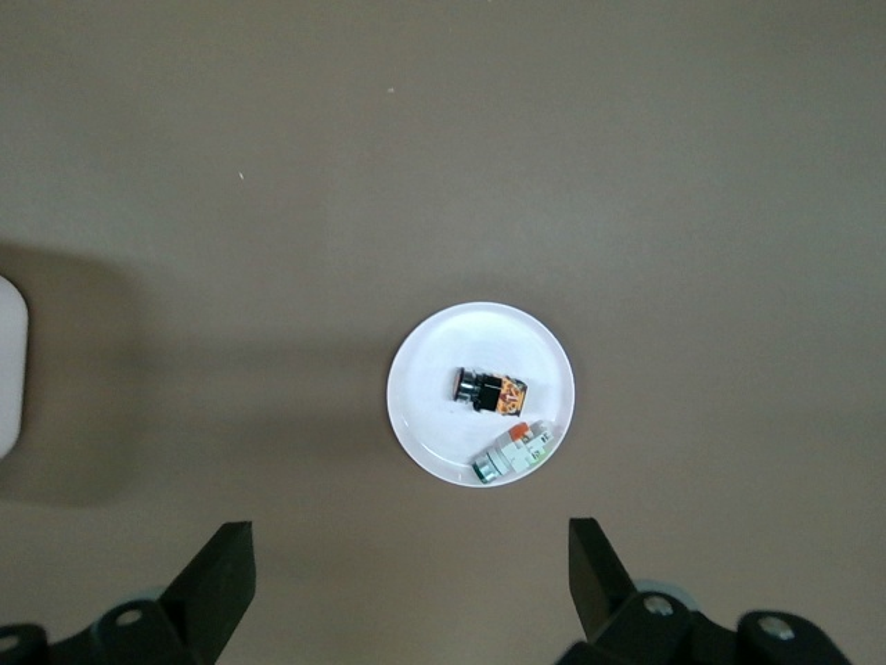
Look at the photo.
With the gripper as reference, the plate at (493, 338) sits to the right.
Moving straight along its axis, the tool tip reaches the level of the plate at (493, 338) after 37.4 cm.
